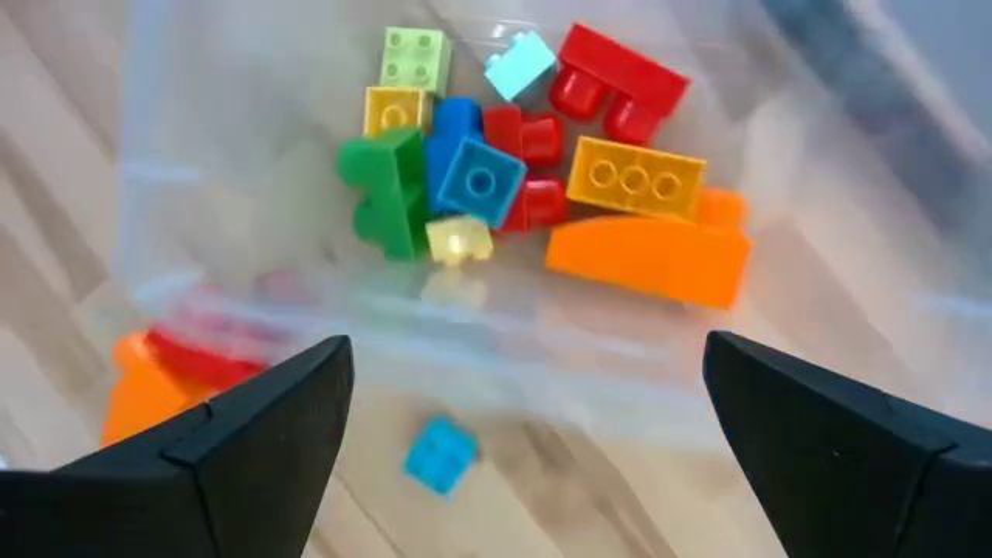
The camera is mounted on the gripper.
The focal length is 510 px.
### Distance check: which is farther from the gripper's fingertips, the small blue block at column 445, row 447 or the orange block at column 152, row 396?
(a) the small blue block
(b) the orange block
(b) the orange block

### Using the orange block at column 152, row 396 as the anchor, say whether the green block at column 419, row 47 is right or left of it in the image.
(a) left
(b) right
(b) right

### To be placed on the green block at column 419, row 47, does the small blue block at column 445, row 447 have to go down or up in the frame?
(a) down
(b) up
(b) up

